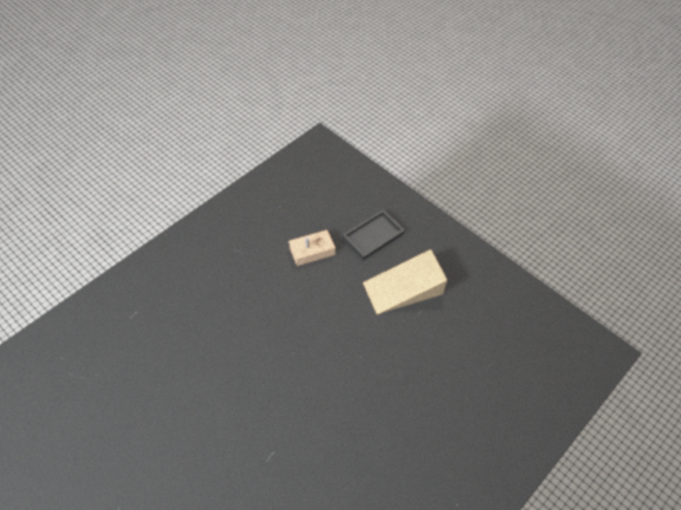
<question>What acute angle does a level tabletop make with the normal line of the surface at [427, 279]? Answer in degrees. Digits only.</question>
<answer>70</answer>
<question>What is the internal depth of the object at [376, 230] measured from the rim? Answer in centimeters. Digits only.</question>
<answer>0.8</answer>
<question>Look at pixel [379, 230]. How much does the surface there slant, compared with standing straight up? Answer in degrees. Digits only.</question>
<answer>89</answer>
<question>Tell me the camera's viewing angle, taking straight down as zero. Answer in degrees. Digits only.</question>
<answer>35</answer>
